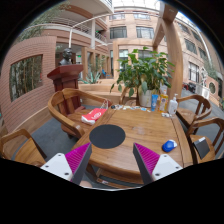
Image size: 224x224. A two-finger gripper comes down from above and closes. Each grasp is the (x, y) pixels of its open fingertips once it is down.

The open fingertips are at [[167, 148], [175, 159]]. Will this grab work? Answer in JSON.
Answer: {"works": false, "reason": "finger_hits_object"}

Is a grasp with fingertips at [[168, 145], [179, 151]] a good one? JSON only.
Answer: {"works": false, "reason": "finger_hits_object"}

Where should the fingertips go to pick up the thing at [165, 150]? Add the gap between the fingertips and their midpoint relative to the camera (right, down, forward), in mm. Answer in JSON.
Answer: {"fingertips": [[164, 142], [172, 152]], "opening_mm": 87, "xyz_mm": [306, 193, 373]}

